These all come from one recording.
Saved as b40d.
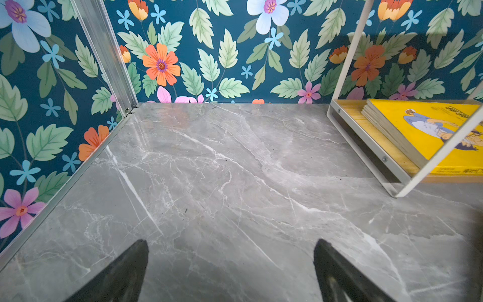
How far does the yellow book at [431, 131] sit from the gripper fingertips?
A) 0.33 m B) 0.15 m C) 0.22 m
A) 0.33 m
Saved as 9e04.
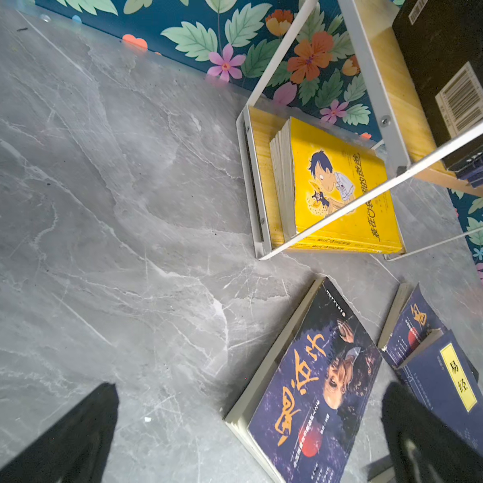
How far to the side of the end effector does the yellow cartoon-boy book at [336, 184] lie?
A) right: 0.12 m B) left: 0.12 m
A) right: 0.12 m
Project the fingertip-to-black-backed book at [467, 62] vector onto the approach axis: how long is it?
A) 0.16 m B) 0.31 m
A) 0.16 m
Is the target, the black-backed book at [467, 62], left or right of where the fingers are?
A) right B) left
A) right
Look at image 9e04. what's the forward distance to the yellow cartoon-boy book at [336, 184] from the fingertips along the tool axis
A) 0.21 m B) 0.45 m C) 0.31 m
C) 0.31 m
